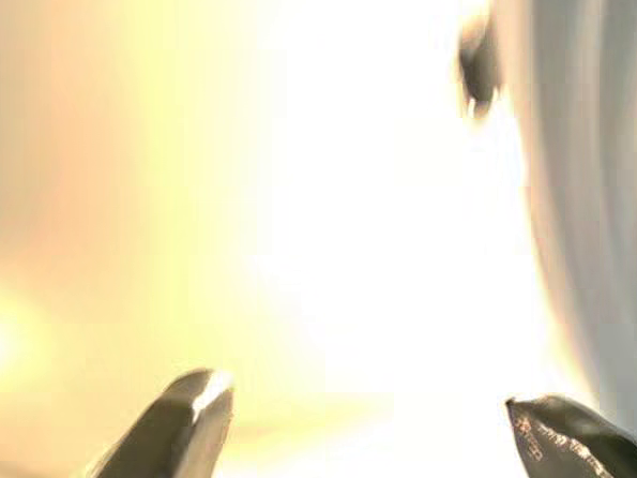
Of point (185, 443) and point (352, 27), which is a longer way from the camera?
Answer: point (352, 27)
what depth is point (142, 429) at
Roughly is fine.
Answer: 67 millimetres
Tell me how far into the scene point (87, 78) sits, measured from the camera. Roughly is fine.
Answer: 128 millimetres
Is the camera more than 100 millimetres away from point (153, 10)? Return a boolean.
Answer: true
50 millimetres — is point (198, 385) closer than that to the camera? Return a boolean.
Answer: false
Point (133, 66): more than 200 millimetres from the lens or not? Return a boolean.
Answer: false
